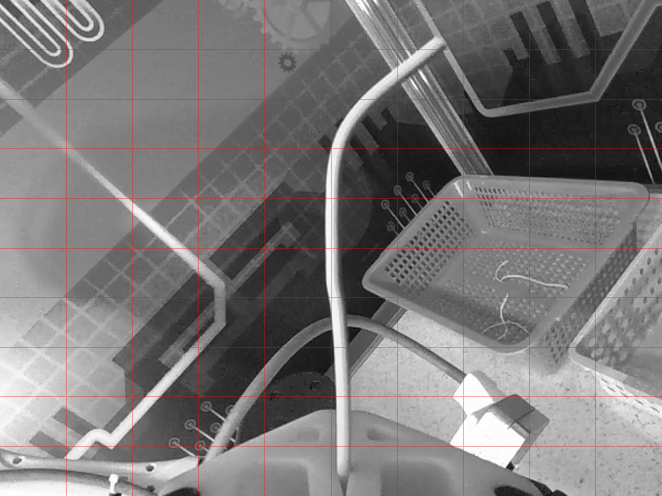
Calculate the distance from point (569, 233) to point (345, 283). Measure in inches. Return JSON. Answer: {"answer_in": 14.6}
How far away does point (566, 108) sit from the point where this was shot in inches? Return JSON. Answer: {"answer_in": 27.4}
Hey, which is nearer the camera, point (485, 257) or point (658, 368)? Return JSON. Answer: {"answer": "point (658, 368)"}
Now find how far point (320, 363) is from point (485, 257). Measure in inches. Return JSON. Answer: {"answer_in": 13.4}
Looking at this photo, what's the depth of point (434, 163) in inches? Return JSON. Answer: {"answer_in": 35.7}
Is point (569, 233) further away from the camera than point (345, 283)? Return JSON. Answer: {"answer": false}
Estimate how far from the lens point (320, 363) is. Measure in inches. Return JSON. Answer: {"answer_in": 33.4}
